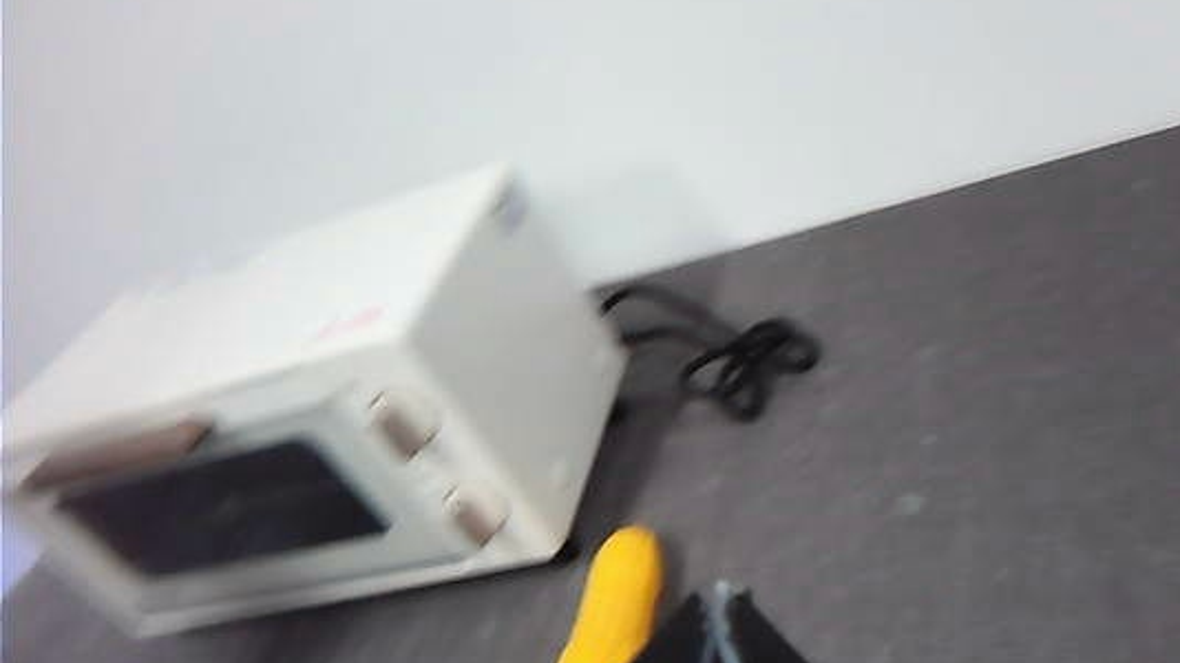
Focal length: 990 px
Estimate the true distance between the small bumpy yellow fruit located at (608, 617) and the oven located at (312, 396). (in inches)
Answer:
7.9 inches
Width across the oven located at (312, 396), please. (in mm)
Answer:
246 millimeters
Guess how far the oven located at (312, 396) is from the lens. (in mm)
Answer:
541 millimeters
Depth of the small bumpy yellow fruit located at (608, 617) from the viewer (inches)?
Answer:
21.3 inches
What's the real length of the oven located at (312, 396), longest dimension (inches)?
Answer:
16.0 inches
